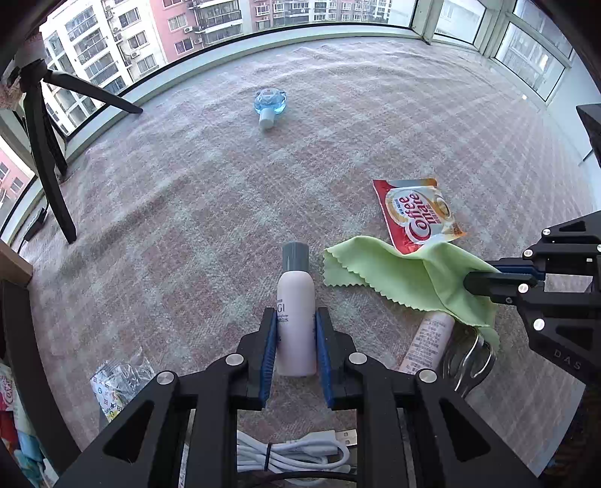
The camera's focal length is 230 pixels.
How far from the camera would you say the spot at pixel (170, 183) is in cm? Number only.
17.5

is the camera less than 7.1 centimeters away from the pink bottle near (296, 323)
no

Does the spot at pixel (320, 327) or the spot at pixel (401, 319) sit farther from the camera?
spot at pixel (401, 319)

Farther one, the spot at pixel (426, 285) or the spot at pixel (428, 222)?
spot at pixel (428, 222)

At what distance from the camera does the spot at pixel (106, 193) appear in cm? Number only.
17.5

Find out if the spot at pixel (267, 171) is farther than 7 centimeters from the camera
yes

